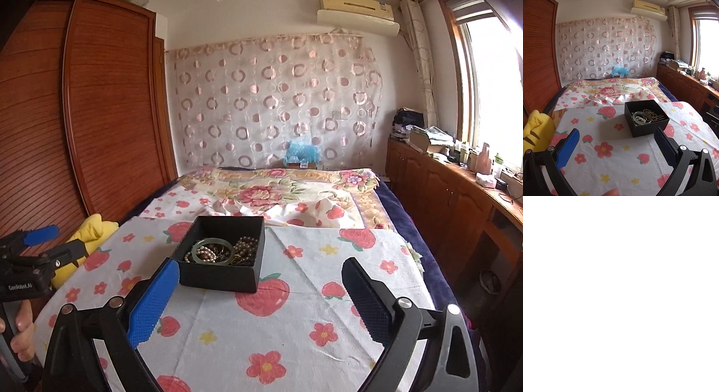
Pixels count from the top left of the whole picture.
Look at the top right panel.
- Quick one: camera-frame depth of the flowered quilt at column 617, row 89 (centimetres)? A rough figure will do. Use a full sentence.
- The flowered quilt at column 617, row 89 has a depth from the camera of 124 cm.
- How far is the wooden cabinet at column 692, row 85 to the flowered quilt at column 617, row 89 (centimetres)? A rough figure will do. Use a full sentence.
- Taking depth into account, the wooden cabinet at column 692, row 85 and the flowered quilt at column 617, row 89 are 122 cm apart.
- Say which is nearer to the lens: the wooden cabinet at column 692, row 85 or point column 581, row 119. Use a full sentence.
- Between the wooden cabinet at column 692, row 85 and point column 581, row 119, the one that comes first in depth is point column 581, row 119.
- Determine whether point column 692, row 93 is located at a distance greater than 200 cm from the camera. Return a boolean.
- false
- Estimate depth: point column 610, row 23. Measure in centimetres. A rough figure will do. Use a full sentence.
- Point column 610, row 23 sits 153 cm from the camera.
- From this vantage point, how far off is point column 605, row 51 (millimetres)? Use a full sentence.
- In this image, the depth of point column 605, row 51 is roughly 1854 mm.
